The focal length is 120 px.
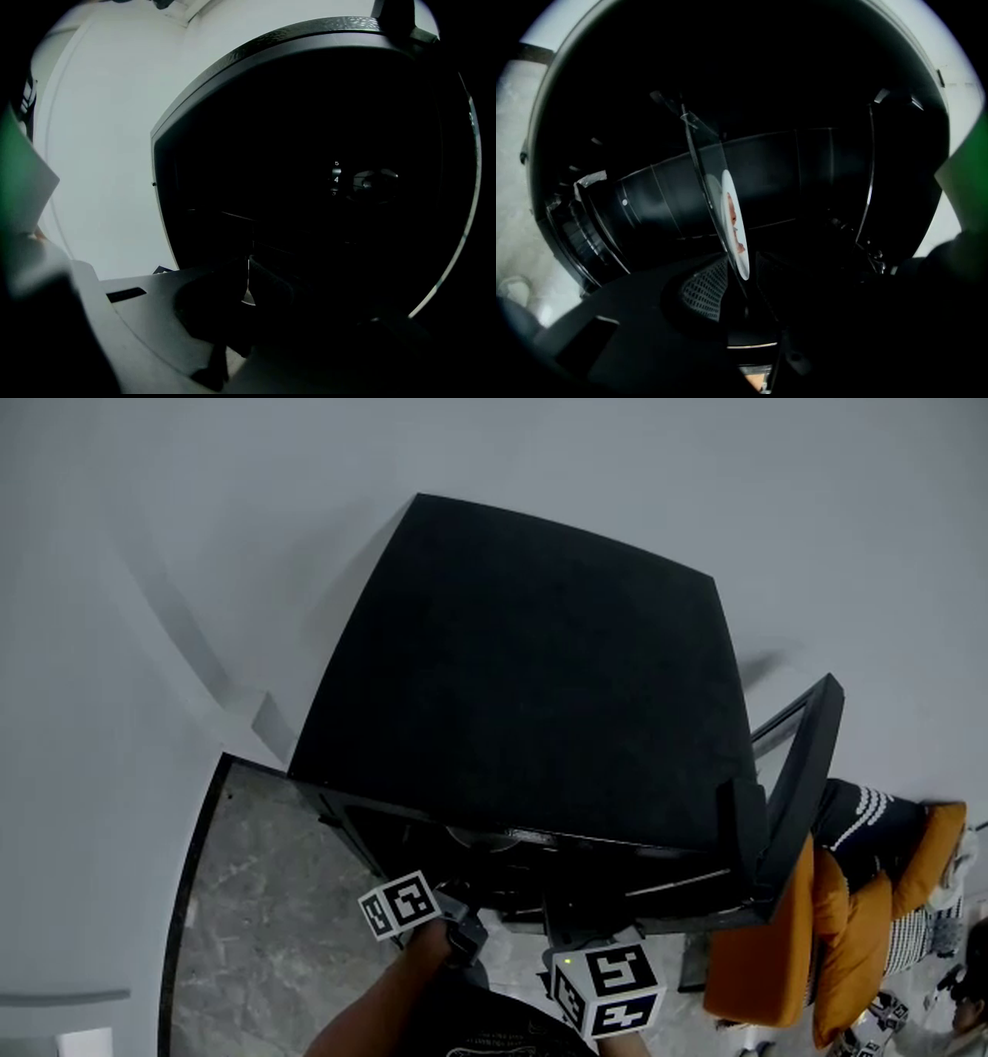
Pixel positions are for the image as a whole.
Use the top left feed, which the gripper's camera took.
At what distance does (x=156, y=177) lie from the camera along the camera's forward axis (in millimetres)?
191

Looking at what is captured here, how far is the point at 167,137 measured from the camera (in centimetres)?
14.9

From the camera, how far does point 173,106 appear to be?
0.110m

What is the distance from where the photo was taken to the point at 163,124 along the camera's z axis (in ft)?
0.442

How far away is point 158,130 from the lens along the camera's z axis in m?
0.151

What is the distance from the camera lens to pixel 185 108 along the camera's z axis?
9.4cm
